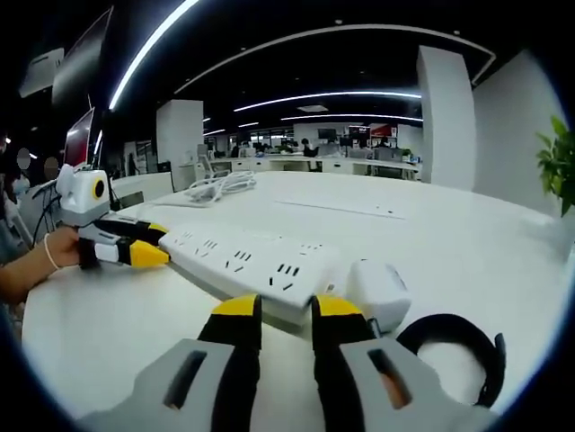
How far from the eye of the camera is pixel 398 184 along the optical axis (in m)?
0.632

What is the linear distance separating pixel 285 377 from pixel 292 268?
0.264 ft

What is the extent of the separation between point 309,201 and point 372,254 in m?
0.246

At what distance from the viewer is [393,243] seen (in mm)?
224

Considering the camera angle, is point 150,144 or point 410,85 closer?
point 410,85

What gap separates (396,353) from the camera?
0.154 feet

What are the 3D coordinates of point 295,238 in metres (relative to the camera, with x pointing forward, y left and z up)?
(0.256, -0.011, -0.031)

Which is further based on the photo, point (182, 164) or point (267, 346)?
point (182, 164)

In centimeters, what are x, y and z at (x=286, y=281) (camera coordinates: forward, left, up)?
(12.8, 0.0, -4.7)

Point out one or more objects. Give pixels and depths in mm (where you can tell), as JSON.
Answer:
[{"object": "power strip", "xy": [252, 263], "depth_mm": 149}, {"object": "white charger", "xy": [379, 290], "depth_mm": 100}, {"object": "white desk", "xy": [467, 243]}]

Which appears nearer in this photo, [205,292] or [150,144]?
[205,292]

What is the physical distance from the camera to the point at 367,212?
0.343m

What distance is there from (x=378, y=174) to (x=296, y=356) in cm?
303.2

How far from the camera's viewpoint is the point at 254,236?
0.609 ft

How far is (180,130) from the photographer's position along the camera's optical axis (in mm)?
3801

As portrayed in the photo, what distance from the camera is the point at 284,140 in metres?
5.126

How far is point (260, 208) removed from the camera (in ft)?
1.290

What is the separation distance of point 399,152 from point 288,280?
347.8cm
